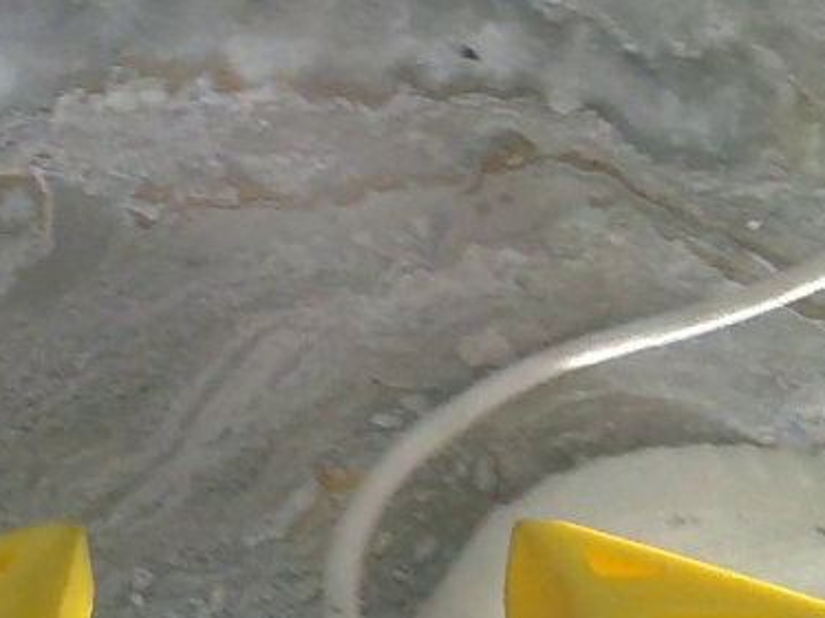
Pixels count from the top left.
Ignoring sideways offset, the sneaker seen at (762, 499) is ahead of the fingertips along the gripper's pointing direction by 33 millimeters.
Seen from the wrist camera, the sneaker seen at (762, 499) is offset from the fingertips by 71 millimeters right.
